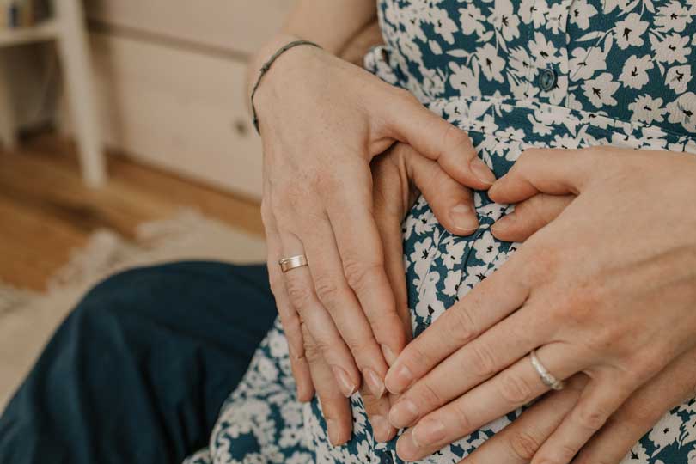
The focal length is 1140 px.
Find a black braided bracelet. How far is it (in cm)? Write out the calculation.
Pixel: (266, 69)
Endpoints: (253, 126), (294, 40)
Apparent span = sqrt((294 - 253)**2 + (126 - 40)**2) = 95 px
Physical span ~ 4.9 cm
Depth = focal length * physical span / apparent span = 1140 * 4.9 / 95 = 58.8 cm
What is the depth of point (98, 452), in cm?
58.0
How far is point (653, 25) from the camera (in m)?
0.476
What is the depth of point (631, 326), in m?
0.438
